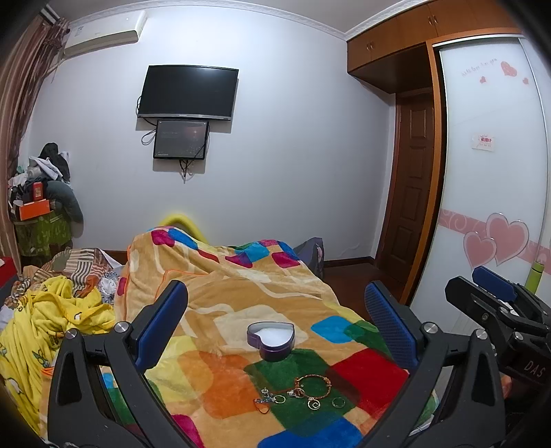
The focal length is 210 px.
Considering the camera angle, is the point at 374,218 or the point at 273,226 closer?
the point at 273,226

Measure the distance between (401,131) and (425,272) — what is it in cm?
155.1

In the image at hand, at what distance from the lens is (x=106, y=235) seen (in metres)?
1.32

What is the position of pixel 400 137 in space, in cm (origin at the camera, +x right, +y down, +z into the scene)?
(132.9, -90.8, 185.6)

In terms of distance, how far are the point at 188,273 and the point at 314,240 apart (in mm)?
1240

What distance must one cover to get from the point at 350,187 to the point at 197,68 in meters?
1.74

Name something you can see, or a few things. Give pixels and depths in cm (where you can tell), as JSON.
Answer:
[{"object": "colourful blanket", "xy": [220, 310], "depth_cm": 47.4}, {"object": "yellow blanket", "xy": [38, 327]}, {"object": "wardrobe", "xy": [489, 207]}, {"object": "purple heart-shaped box", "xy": [271, 339], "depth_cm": 36.7}, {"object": "beaded bracelet", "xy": [312, 387]}]

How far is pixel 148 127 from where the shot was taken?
1.26 m

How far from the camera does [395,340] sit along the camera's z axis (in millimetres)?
74

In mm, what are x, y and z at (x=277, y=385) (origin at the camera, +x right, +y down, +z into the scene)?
(3, 274, 281)

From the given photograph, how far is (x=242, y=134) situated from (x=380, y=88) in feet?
5.36

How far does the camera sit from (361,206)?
2.09 metres

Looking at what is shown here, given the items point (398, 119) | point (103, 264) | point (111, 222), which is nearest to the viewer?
point (103, 264)

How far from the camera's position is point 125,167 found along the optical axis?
1270 millimetres

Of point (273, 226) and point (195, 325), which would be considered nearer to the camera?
point (195, 325)

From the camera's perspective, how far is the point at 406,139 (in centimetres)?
177.8

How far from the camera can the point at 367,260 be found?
2325 millimetres

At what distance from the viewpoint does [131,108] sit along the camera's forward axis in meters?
1.16
